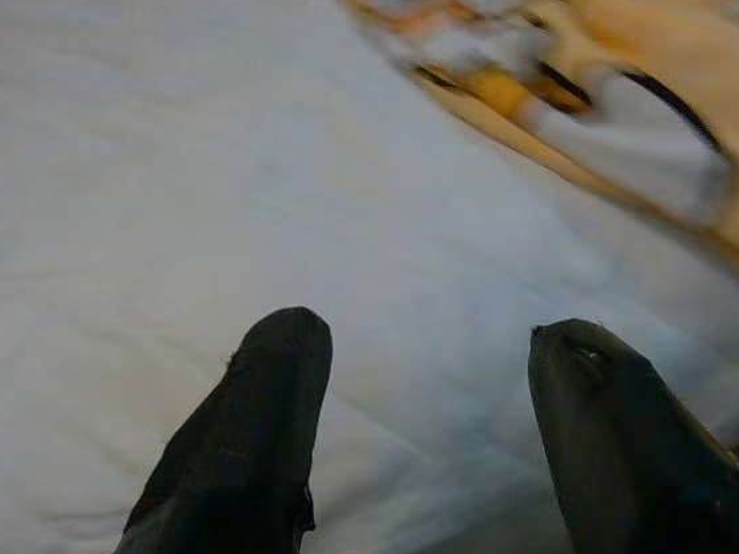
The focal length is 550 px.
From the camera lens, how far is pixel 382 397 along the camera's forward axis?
287 millimetres

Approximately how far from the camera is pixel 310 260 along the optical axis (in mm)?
326

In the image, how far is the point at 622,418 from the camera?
0.224 ft

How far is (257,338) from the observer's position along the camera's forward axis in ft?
0.294

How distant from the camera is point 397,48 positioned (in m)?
0.435

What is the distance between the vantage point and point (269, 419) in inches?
2.66

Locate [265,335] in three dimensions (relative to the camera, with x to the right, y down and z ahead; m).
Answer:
(-0.017, 0.010, 0.089)

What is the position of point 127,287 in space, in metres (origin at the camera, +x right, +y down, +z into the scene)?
(-0.149, 0.007, 0.342)

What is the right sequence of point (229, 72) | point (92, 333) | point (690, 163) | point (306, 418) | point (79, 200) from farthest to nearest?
point (229, 72)
point (79, 200)
point (92, 333)
point (690, 163)
point (306, 418)

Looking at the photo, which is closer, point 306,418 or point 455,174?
point 306,418

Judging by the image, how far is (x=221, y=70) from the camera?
48.3 cm

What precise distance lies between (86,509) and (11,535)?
38mm

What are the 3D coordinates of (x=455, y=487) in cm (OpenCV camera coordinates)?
(4.8, 11.8, 30.1)

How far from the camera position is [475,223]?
1.046 feet

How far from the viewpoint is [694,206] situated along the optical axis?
10.90 inches

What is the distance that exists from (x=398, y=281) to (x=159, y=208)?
7.23 inches

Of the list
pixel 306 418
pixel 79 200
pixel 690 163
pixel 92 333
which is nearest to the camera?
pixel 306 418

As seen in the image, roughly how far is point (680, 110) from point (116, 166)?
38.1 cm

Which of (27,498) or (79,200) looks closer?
(27,498)

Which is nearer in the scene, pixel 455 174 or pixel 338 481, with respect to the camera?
pixel 338 481

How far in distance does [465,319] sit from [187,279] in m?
0.169

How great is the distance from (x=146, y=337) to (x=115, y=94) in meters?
0.284
